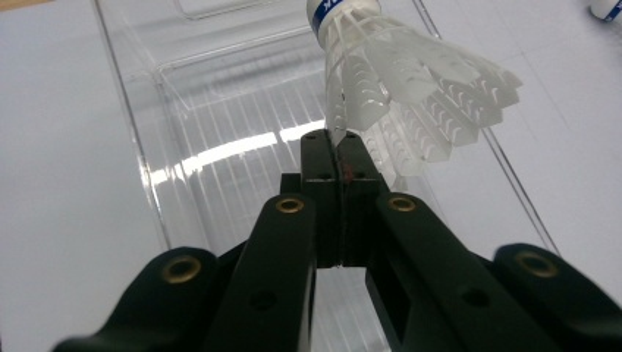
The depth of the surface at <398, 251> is 6.7 centimetres.
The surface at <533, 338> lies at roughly 4.6 centimetres from the camera.
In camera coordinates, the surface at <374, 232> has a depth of 8.2 centimetres.
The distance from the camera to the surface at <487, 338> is 4.6 centimetres.
